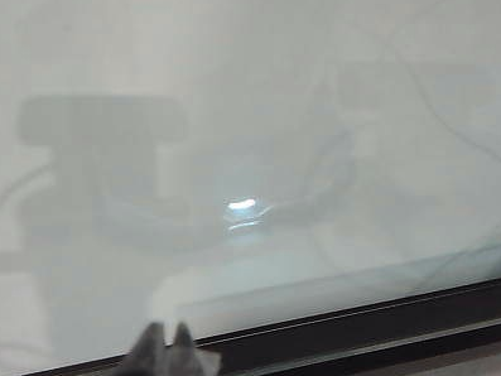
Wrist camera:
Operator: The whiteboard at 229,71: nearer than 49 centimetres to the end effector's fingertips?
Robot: yes
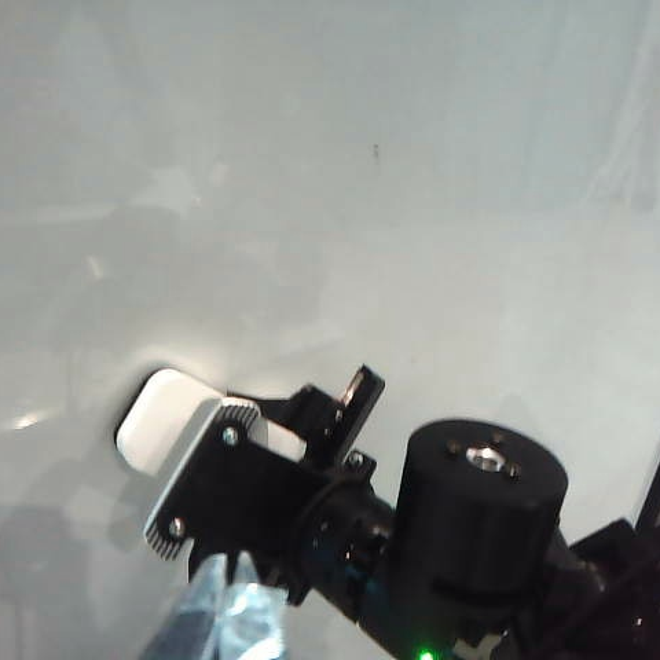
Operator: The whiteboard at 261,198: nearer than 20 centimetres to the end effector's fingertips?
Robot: no
